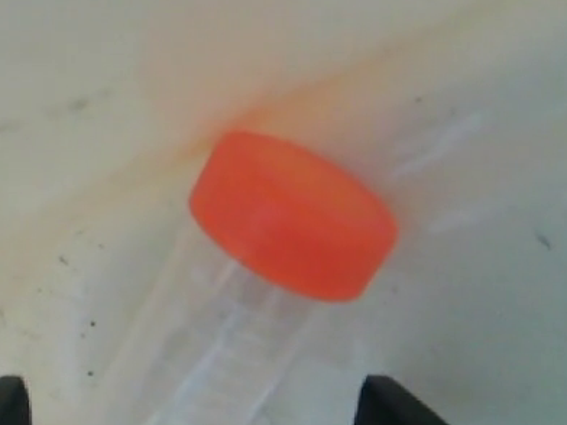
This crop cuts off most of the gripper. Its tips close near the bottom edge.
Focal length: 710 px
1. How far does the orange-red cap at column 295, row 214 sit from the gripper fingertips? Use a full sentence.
From the end effector fingertips to the orange-red cap at column 295, row 214 it is 4.0 cm.
